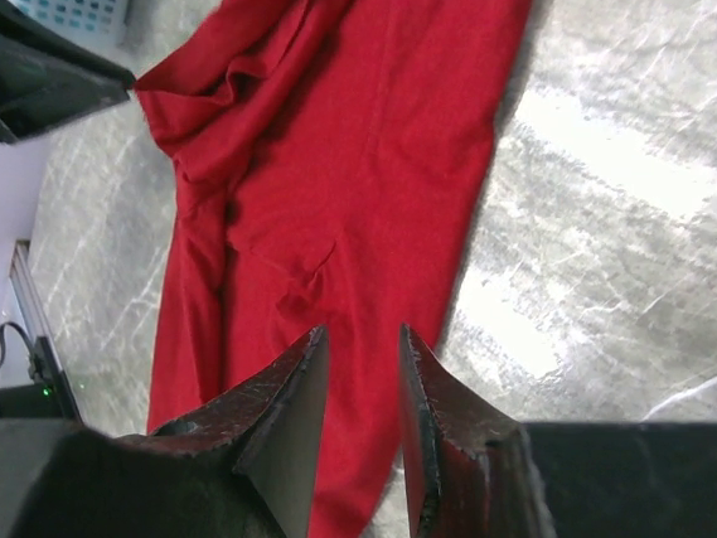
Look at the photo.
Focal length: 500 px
Q1. So how far away from us is the spot at column 586, row 159 in this picture? A rough figure will do.
A1. 19 centimeters

Q2. What distance separates the spot at column 189, row 434 from the spot at column 323, row 308? A rough figure will do.
A2. 21 centimeters

Q3. Is the spot at column 276, row 461 in front of the spot at column 323, row 308, as seen from the camera? Yes or no?
A3. yes

Q4. Would you say the spot at column 194, row 422 or the spot at column 329, row 533 is farther from the camera?
A4. the spot at column 329, row 533

Q5. Tell me the distance from the viewpoint to the spot at column 189, row 434. A rough figure will do.
A5. 7 centimeters

Q6. Is the spot at column 146, row 96 less than 73 centimeters out from the lens? Yes or no?
A6. yes

Q7. How much is the distance from the spot at column 586, row 159 to the spot at column 146, row 96? A rough figure will do.
A7. 29 centimeters

